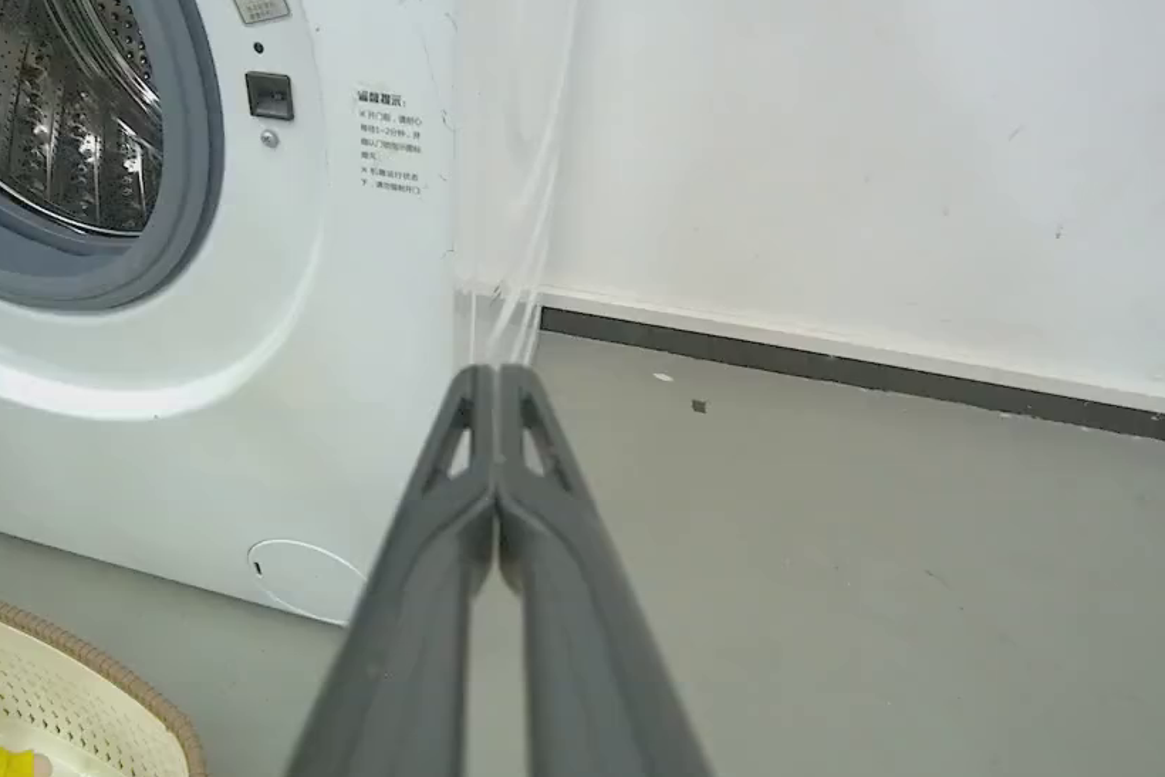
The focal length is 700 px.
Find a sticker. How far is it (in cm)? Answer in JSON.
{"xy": [394, 172], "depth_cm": 32.9}
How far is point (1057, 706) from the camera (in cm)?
59.7
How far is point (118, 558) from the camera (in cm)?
63.5
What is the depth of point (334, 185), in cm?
34.0
